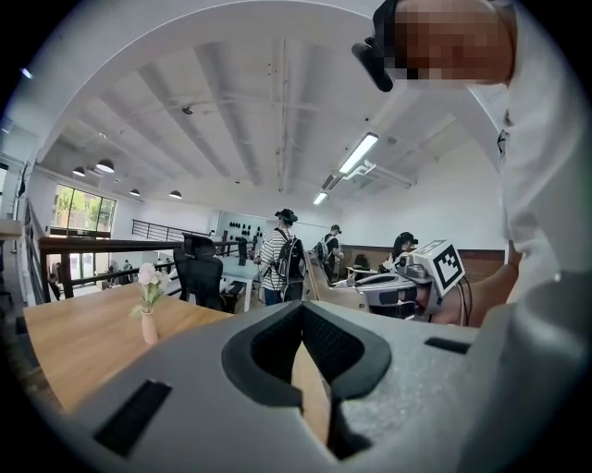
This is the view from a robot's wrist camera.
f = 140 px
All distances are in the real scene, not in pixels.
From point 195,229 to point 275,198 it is 3.66 m.
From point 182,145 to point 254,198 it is 3.28 m.
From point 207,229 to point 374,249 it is 6.21 m.
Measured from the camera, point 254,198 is 5.64 m away.
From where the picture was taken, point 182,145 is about 3.17 m away.
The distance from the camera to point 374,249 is 3.73 m.
